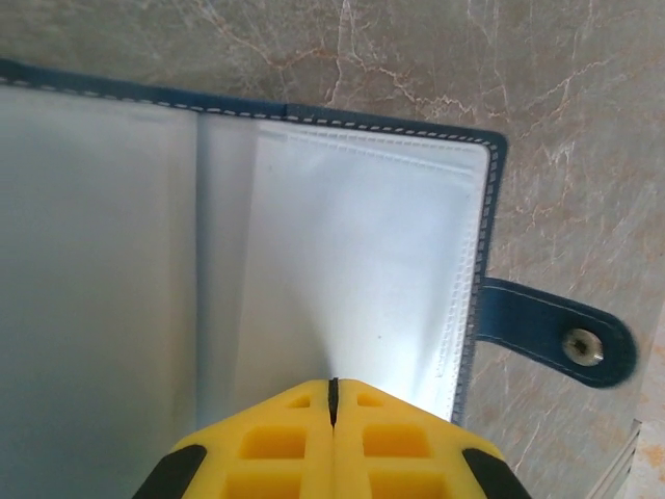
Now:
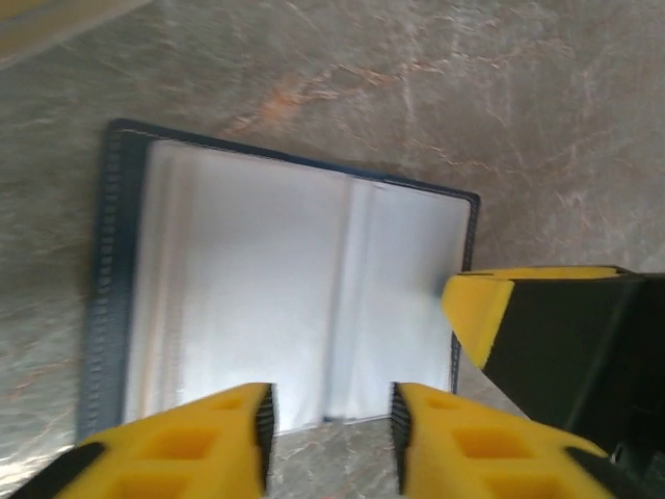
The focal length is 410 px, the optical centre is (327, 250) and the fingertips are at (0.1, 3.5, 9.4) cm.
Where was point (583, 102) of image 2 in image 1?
[583, 16]
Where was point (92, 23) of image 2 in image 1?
out of view
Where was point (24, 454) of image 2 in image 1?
out of view
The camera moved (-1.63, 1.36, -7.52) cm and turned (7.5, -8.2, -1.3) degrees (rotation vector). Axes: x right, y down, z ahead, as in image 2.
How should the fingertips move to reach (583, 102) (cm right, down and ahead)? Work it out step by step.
In image 1: (583, 16)
Lens distortion: small
Without the rotation = (583, 16) rotated by (-7.5, 8.2, 1.3) degrees = (657, 69)
Disparity in x = 657 - 583 = 74 px
Pixels from centre = 657 - 327 = 330 px
Depth = (focal length × move right - pixels from centre × move ahead) / disparity = (410 × (-1.63) - 330 × (-7.52)) / 74 = (-668.3 - (-2481.6)) / 74 = 1813.3 / 74 = 24.5 cm
Right of the camera ≈ 15.5 cm
Down from the camera ≈ -9.0 cm
Offset = (right, down, depth) - fingertips = (15.5, -9.0, 24.5) - (0.1, 3.5, 9.4) = (15.4, -12.5, 15.1) cm
Would the fingertips close on that exact spot? no
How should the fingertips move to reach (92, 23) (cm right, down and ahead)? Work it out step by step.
In image 1: out of view, so can't triangulate
Depth by eye ≈ 11.4 cm
Right of the camera = (x - centre x) × depth / focal length = (92 - 327) × 11.4 / 410 = -6.5 cm
Down from the camera = (y - centre y) × depth / focal length = (23 - 250) × 11.4 / 410 = -6.3 cm
Offset = (right, down, depth) - fingertips = (-6.5, -6.3, 11.4) - (0.1, 3.5, 9.4) = (-6.6, -9.8, 2.0) cm
Would the fingertips close on that exact spot? no
